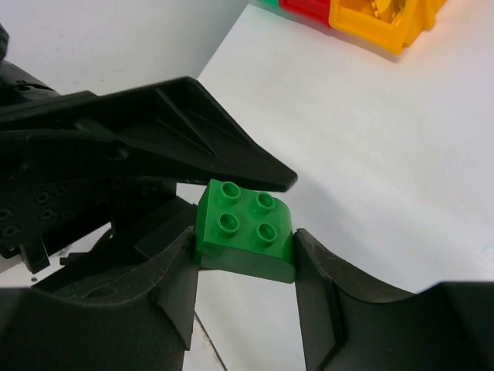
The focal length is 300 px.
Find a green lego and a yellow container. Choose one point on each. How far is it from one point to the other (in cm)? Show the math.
Green lego: pixel (244, 235), depth ≈ 12.2 cm
Yellow container: pixel (397, 23), depth ≈ 35.5 cm
Gap in the image plane ≈ 27.6 cm
Depth gap = 35.5 - 12.2 = 23.3 cm
Distance = sqrt(gap in the image plane^2 + depth gap^2) = sqrt(27.6^2 + 23.3^2) = 36.1 cm
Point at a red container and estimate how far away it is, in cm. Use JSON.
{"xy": [318, 11], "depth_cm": 43.7}
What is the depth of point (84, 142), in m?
0.112
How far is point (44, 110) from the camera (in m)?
0.111
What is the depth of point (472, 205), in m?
0.301
